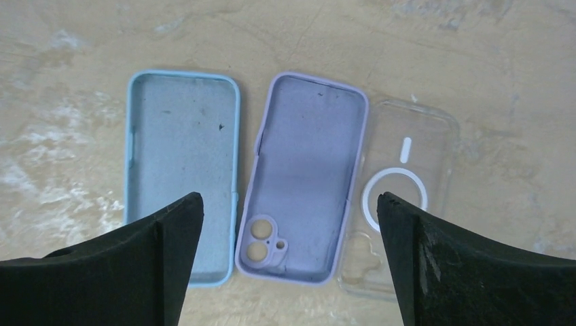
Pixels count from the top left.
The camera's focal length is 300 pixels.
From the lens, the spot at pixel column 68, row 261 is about 63 millimetres away.
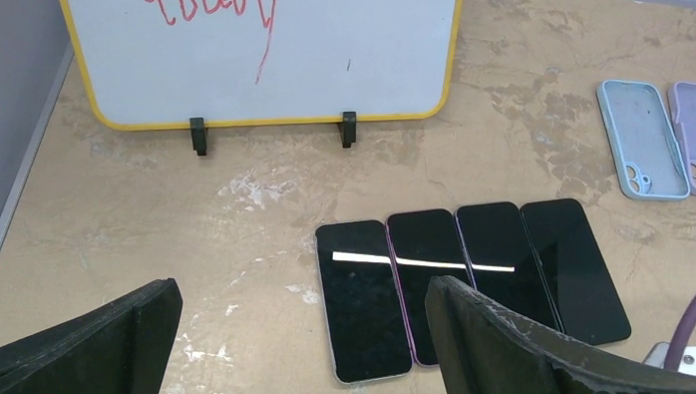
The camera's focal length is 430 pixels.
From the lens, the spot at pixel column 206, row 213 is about 409 millimetres away.
